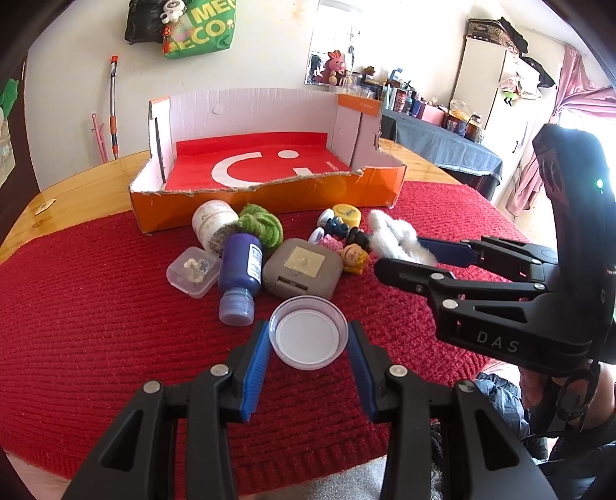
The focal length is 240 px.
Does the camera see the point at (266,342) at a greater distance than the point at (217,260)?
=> nope
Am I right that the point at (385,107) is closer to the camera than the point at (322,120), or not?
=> nope
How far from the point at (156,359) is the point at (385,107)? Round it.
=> Just about 1.51 m.
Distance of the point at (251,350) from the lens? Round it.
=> I'd estimate 0.09 m.
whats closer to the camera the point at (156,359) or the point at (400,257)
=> The point at (156,359), I think.
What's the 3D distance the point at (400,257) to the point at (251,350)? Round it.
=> About 0.11 m, straight-line.
